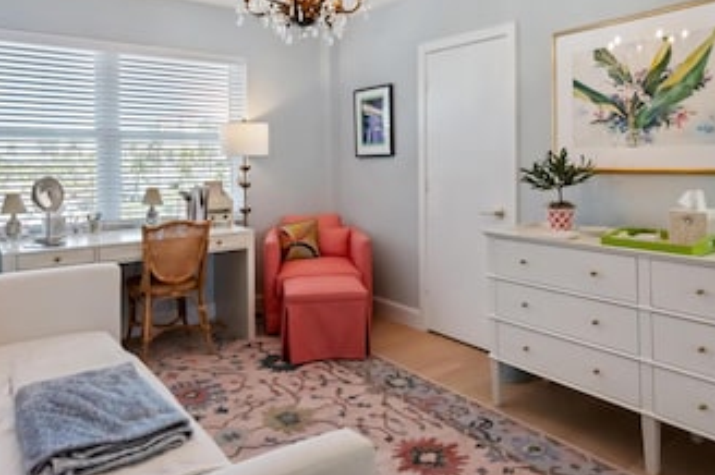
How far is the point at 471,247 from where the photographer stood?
354 centimetres

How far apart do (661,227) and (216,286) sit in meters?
2.91

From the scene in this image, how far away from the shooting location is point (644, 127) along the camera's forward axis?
102 inches

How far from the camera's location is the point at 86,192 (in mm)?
3604

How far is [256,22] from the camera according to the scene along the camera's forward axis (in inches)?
160

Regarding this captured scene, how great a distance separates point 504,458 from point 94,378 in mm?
1597

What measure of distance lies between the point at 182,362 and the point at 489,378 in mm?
1771

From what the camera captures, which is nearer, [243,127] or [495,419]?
[495,419]

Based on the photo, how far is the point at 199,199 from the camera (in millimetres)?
3836

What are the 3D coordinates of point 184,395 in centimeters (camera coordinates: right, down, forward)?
(-89, 78, 289)

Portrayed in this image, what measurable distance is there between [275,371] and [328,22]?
6.36 feet

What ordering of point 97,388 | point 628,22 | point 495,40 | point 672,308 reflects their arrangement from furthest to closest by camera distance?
point 495,40, point 628,22, point 672,308, point 97,388

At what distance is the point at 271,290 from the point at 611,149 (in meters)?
2.25

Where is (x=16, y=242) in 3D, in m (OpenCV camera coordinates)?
(-2.03, 0.01, 3.18)

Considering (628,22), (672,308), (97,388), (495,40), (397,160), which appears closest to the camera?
(97,388)

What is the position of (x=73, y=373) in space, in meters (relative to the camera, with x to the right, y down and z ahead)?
(-1.00, 0.46, 1.96)

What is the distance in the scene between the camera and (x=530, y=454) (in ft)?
7.84

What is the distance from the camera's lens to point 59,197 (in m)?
3.29

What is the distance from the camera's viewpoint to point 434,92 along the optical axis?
3.64 metres

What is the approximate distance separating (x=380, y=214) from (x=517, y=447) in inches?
83.3

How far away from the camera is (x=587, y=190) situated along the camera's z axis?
2.89 meters

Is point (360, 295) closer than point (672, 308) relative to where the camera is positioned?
No

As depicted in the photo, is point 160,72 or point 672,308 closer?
point 672,308
